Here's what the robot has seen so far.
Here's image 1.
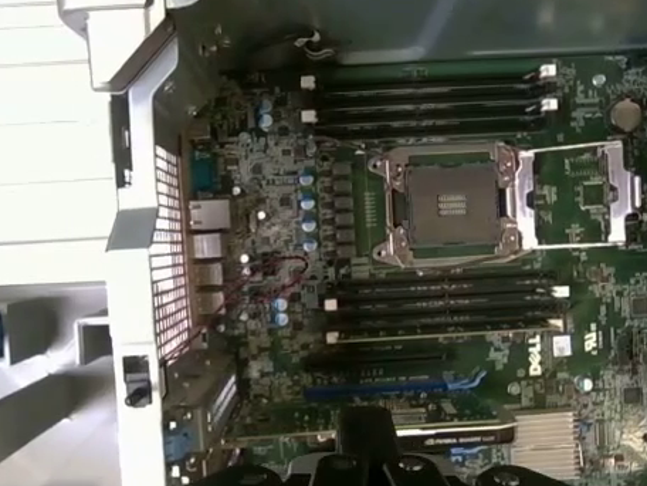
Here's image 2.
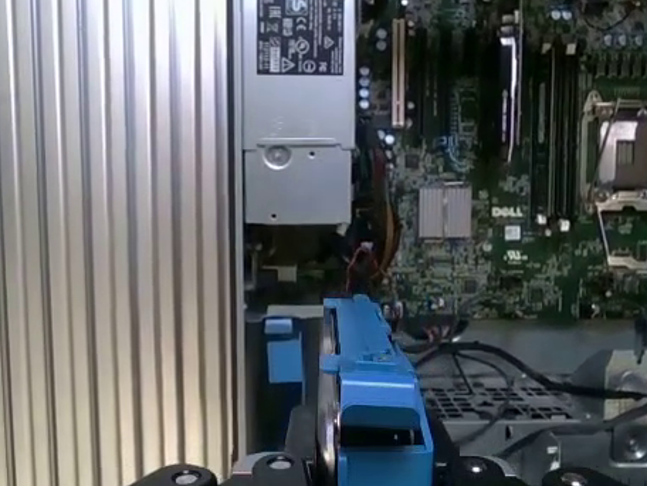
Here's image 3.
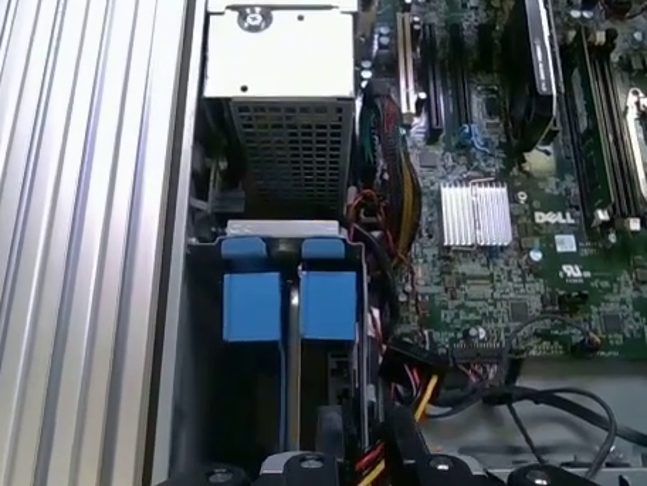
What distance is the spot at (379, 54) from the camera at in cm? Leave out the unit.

41.8

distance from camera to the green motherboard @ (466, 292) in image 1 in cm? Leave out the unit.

35.4

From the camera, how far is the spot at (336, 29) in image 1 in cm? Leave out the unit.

30.2

